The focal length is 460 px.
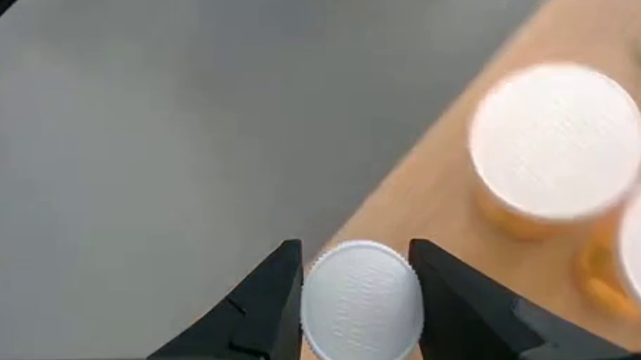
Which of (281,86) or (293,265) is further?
(281,86)

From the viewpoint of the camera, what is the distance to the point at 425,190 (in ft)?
0.651

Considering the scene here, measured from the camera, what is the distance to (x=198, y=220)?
0.907ft

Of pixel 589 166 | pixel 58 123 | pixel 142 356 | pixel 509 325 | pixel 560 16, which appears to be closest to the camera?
pixel 509 325

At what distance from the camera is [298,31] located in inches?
11.55

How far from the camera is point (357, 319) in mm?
87

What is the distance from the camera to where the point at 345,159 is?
0.259 metres

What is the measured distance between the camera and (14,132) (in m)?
0.341

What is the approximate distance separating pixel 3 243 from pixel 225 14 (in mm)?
221

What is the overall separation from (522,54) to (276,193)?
146mm

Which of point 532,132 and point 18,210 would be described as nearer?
point 532,132

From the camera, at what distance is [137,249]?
28.4cm

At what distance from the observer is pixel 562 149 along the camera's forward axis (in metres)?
0.126

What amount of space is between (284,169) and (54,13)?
25.3 cm

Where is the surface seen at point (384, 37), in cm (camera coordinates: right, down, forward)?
(3.8, -8.5, 27.5)

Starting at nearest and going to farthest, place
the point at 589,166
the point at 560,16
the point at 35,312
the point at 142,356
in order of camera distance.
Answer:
1. the point at 589,166
2. the point at 560,16
3. the point at 142,356
4. the point at 35,312

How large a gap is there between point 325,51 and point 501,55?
116 mm

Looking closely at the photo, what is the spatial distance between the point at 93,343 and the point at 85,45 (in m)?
0.217

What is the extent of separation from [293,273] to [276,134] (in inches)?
7.74

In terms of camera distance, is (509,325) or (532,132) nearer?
(509,325)

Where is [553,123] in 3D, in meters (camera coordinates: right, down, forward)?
(0.066, -0.016, 0.129)

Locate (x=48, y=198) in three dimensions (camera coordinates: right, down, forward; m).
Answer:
(-0.187, 0.013, 0.315)

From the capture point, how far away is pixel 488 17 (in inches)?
10.16
